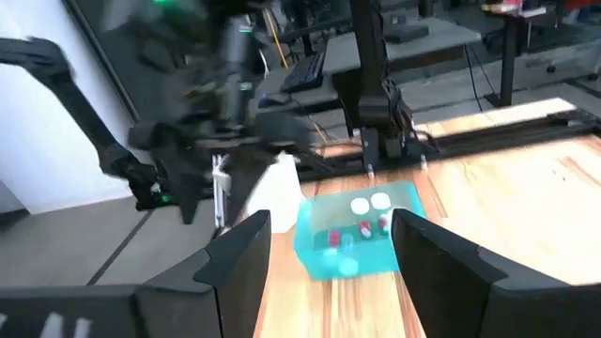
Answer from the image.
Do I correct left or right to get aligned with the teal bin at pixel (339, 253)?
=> right
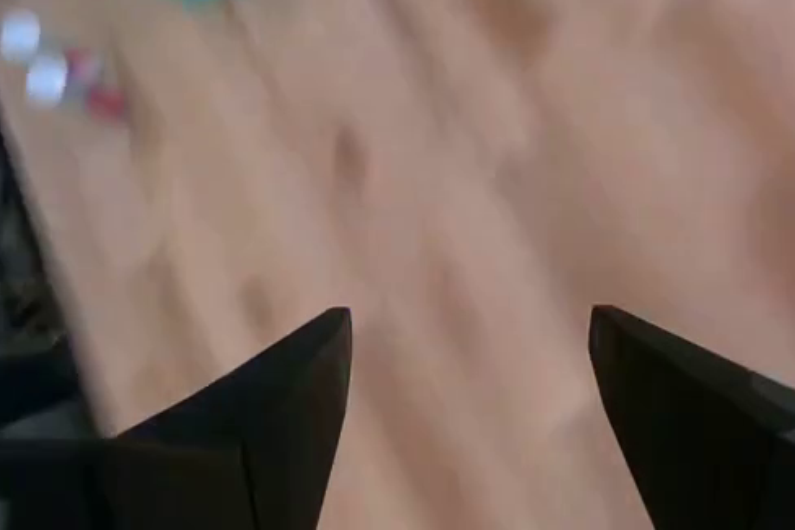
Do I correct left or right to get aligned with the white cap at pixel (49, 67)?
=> left
